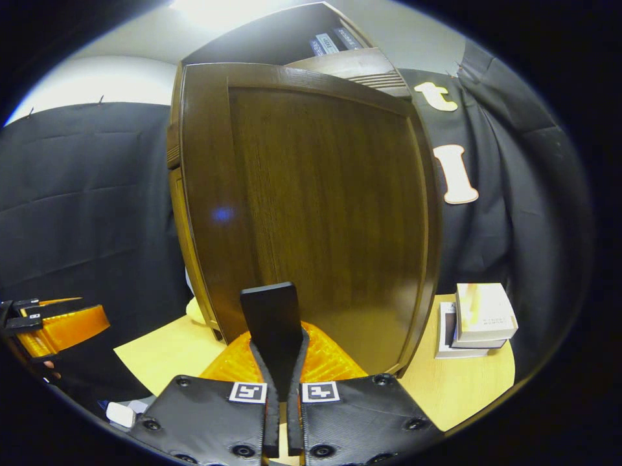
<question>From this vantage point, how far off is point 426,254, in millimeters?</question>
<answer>About 260 mm</answer>
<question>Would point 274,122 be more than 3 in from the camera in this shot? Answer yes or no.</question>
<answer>Yes</answer>
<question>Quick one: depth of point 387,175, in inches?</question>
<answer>About 8.2 in</answer>
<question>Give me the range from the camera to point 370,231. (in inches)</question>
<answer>About 8.0 in</answer>
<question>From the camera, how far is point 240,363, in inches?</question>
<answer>About 3.2 in</answer>
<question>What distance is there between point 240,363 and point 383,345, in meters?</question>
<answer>About 0.257 m</answer>
